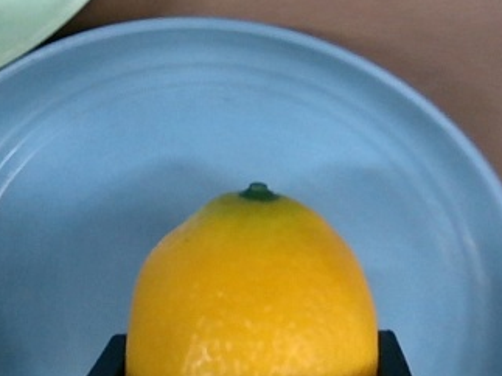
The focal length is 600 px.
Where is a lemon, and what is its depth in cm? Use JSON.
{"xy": [252, 355], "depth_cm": 11.9}
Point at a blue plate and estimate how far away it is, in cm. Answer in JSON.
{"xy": [20, 221], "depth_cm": 17.7}
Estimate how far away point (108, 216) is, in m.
0.179
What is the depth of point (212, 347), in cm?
12.0
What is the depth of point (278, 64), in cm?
16.0
